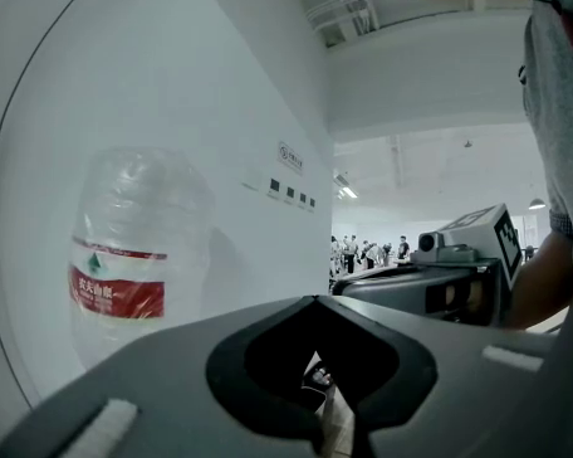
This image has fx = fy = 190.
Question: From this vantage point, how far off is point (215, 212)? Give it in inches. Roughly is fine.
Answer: 25 inches

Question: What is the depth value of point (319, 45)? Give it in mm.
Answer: 1313 millimeters

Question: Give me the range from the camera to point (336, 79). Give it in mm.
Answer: 1483 millimeters

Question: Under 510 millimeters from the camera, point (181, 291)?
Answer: Yes

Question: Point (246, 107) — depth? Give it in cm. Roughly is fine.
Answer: 71 centimeters

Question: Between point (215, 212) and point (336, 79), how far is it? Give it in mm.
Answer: 1780 millimeters

